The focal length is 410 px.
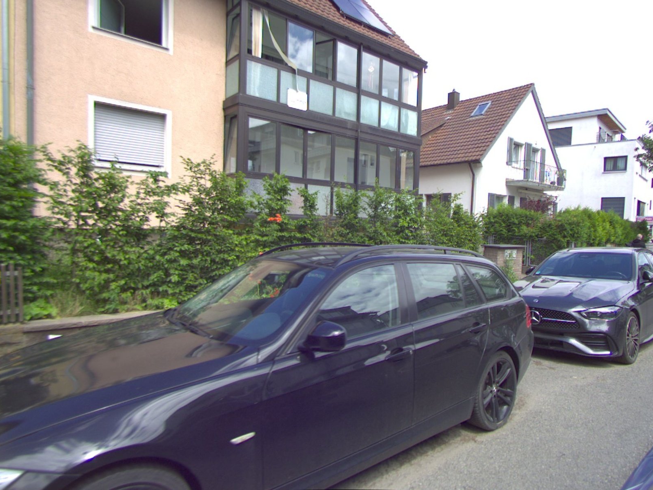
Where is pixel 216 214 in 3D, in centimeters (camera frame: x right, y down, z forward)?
(-165, -45, 621)

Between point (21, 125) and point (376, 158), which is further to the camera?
point (376, 158)

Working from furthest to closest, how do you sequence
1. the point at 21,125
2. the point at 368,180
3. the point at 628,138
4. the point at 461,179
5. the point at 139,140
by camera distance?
the point at 628,138
the point at 461,179
the point at 368,180
the point at 139,140
the point at 21,125

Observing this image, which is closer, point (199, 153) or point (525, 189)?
point (199, 153)

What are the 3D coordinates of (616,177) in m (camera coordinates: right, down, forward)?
(20.04, -4.46, 26.90)

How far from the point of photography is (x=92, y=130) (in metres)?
8.73

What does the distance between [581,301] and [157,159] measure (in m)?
8.96

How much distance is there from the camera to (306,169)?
434 inches

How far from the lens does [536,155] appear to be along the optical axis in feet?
71.7

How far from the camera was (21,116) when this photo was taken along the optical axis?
802 cm

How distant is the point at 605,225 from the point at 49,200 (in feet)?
54.3

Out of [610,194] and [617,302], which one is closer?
[617,302]

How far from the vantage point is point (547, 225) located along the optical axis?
14.0 m

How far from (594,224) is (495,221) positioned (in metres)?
3.33

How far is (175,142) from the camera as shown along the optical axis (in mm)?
9742

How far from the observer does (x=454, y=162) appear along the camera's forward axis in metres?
19.5

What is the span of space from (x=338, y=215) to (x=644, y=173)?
30.9m

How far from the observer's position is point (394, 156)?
1433 cm

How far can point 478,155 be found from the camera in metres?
18.2

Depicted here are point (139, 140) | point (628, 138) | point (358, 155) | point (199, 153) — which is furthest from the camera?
point (628, 138)

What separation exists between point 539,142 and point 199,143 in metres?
18.8

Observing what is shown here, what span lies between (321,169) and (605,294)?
9836 millimetres

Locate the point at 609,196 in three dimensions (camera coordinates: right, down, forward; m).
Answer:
(19.81, -3.26, 27.30)
